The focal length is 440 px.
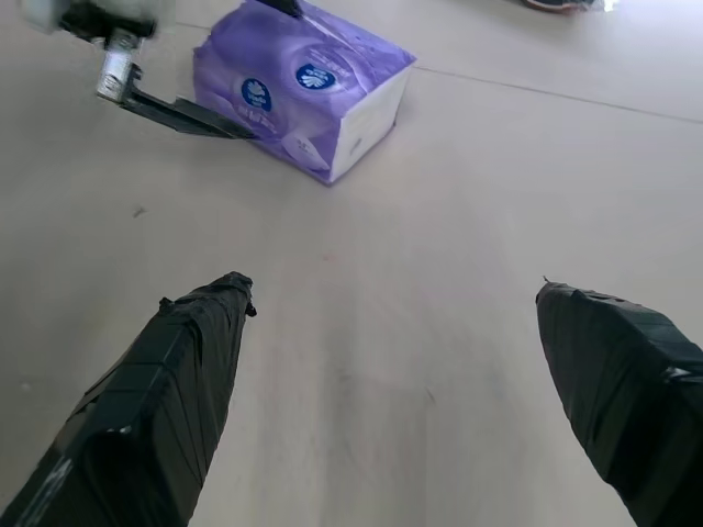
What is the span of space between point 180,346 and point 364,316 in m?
0.128

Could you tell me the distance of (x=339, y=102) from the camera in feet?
0.687

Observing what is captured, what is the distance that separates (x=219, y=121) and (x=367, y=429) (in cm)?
17.2

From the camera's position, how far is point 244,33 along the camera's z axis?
0.222 metres

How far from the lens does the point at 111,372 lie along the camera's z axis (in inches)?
2.50

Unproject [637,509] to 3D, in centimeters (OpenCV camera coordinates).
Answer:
(4.6, 3.9, 6.8)

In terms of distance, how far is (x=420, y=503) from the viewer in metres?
0.150

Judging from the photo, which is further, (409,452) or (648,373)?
(409,452)

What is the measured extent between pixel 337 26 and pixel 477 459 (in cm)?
22.4

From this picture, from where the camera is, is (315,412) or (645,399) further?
(315,412)

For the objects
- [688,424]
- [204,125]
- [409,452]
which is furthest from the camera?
[204,125]

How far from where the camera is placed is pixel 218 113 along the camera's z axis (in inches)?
9.29

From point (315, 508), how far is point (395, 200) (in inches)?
5.95

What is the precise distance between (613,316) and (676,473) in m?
0.024

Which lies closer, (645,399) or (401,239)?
(645,399)

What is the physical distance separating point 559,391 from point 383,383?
0.091 m

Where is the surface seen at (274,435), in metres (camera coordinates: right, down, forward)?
(-0.026, 0.063, 0.157)

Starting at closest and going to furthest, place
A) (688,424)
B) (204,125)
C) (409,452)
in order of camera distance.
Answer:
(688,424) → (409,452) → (204,125)

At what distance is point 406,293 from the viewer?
7.83 inches

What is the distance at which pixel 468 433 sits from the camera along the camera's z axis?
0.164m

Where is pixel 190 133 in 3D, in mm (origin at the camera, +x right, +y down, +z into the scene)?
(-82, -68, 227)

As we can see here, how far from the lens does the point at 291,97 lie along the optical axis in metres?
0.214

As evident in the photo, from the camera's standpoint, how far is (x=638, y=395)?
0.217 feet
